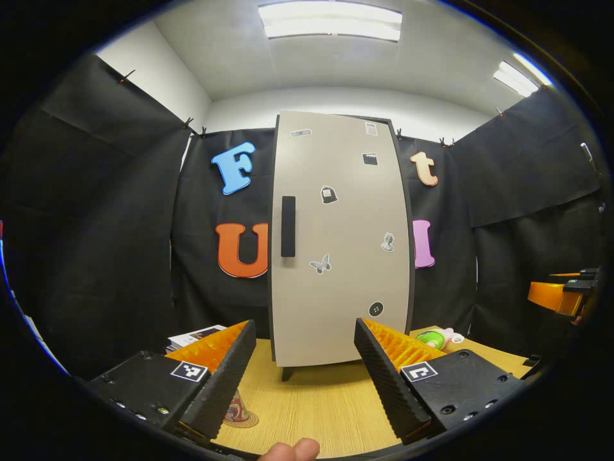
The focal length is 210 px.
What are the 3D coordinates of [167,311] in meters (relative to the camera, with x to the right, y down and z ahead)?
(-0.684, 0.446, 0.757)

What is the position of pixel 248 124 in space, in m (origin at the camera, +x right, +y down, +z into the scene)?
(-0.530, -1.078, 1.557)

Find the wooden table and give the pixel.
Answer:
[319, 410]

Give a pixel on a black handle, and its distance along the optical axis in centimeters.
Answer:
(288, 226), 42.2 centimeters

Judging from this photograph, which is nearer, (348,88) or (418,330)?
(418,330)

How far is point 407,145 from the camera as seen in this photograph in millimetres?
1104

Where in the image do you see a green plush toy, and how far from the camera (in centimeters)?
(434, 337), 48.2 centimeters

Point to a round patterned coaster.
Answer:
(240,416)

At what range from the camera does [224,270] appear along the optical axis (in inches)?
35.56

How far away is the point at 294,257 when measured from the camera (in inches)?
16.49

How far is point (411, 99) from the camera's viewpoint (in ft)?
4.75

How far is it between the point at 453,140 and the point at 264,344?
1.94m

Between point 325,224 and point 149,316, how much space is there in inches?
36.59

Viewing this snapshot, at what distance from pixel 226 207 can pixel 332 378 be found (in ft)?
3.19

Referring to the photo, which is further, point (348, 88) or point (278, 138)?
point (348, 88)

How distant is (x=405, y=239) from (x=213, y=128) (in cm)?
192.4

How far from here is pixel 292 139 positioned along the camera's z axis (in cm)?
47.7

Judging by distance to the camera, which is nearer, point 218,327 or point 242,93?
point 218,327

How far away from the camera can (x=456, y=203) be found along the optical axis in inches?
39.23

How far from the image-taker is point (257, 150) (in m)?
1.09

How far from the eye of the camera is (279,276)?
0.41 metres
